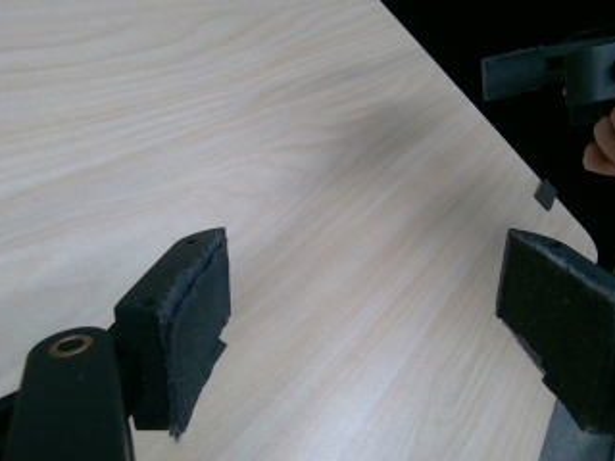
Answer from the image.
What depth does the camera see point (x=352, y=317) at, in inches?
9.3
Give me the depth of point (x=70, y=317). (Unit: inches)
6.8
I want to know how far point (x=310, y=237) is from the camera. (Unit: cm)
25.1
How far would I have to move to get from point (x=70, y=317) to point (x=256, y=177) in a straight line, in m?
0.124
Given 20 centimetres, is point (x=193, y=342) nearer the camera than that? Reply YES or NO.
YES
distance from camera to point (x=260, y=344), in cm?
20.4
